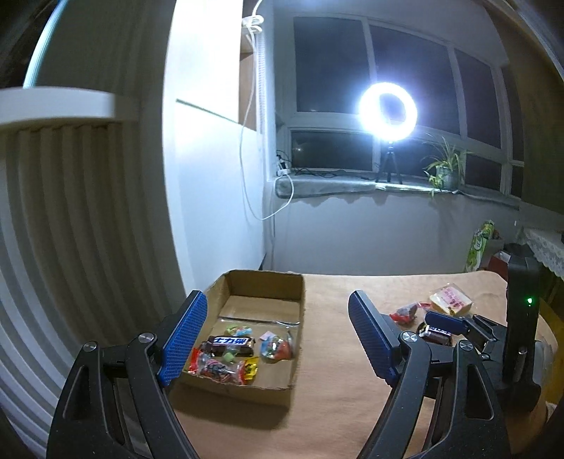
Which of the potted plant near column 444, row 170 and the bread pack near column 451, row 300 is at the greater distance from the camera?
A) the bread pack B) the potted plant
B
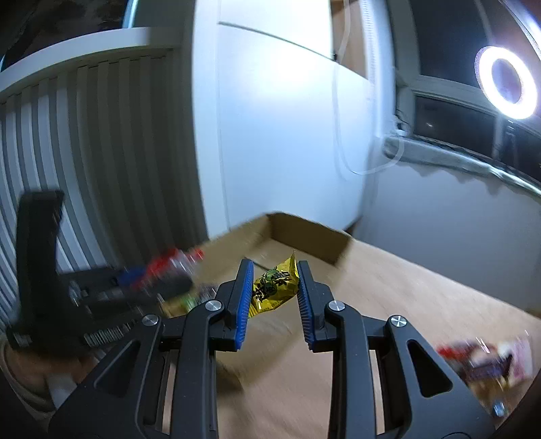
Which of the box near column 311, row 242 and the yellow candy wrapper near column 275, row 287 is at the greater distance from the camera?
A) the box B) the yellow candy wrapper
A
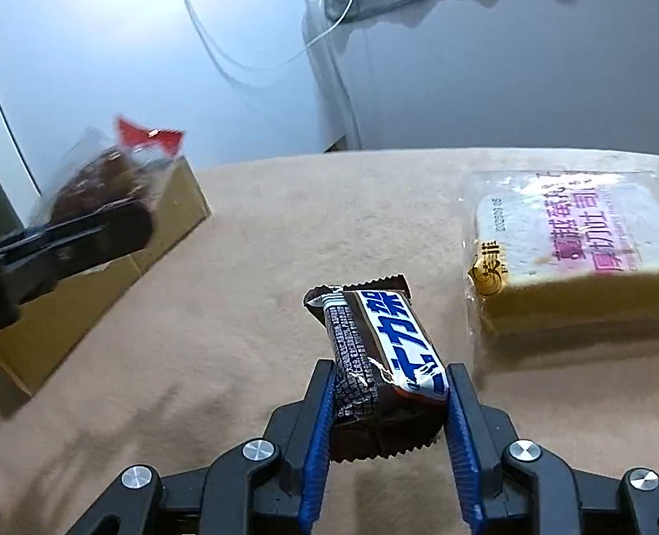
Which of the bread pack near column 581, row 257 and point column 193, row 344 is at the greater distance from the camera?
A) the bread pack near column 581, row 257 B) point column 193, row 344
B
